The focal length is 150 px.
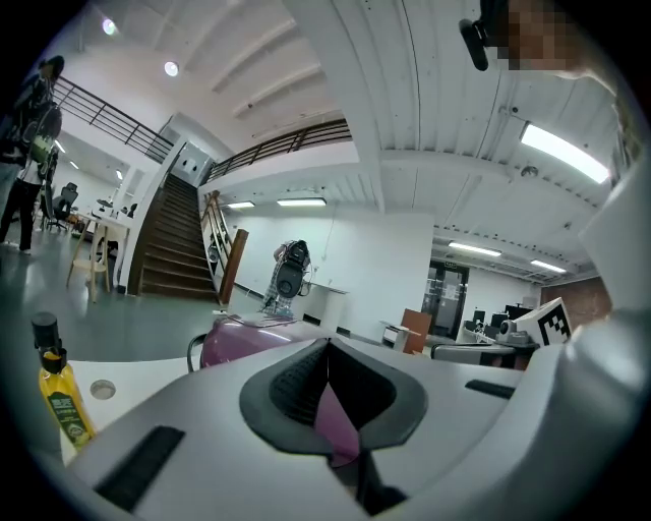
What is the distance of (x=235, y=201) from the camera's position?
4325 mm

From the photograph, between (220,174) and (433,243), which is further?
(220,174)

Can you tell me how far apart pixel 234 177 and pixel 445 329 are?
732.2 cm

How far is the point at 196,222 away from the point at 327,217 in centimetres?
318.9

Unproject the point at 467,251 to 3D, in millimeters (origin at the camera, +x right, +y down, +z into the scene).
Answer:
(3723, -291, 3154)

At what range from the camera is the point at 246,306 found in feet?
8.976

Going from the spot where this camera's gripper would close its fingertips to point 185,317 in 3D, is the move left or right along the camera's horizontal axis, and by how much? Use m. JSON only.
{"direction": "left", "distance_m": 1.584}

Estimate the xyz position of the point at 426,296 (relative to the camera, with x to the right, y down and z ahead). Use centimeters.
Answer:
(335.3, 110.7, 445.2)

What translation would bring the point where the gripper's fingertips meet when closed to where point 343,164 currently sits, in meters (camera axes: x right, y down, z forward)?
(0.238, -1.350, 1.698)

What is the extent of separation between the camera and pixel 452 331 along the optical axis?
385.4 centimetres

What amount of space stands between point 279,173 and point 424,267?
9.616 feet

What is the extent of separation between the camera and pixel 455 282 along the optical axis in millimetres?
4139

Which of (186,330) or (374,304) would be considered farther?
(374,304)

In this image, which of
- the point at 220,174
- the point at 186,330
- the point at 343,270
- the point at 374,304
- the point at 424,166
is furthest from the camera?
the point at 220,174

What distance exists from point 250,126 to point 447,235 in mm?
7982

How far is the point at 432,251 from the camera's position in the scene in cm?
367.8

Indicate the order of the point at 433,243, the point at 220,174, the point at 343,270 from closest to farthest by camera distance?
1. the point at 343,270
2. the point at 433,243
3. the point at 220,174

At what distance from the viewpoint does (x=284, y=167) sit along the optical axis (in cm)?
228.2

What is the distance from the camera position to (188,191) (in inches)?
141.32

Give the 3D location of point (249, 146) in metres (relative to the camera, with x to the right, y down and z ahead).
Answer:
(-3.295, -5.168, 5.421)

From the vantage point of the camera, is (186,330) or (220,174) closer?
(186,330)

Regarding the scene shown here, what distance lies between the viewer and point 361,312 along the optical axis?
2580mm

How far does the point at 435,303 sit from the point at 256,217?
245.85 inches

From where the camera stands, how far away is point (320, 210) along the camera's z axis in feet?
11.108

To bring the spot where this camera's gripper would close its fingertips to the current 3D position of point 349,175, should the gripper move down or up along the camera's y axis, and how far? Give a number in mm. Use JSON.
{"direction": "up", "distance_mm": 1497}

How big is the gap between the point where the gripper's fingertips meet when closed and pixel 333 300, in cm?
237.4

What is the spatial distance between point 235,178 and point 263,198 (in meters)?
0.993
